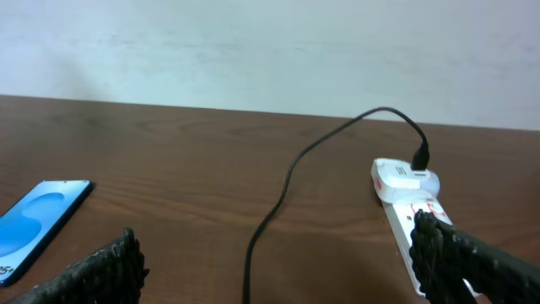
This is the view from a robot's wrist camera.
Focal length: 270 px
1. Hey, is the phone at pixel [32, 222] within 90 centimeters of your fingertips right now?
yep
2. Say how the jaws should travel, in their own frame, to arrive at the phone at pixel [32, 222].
27.4 centimeters to the left, 13.5 centimeters down, 17.8 centimeters forward
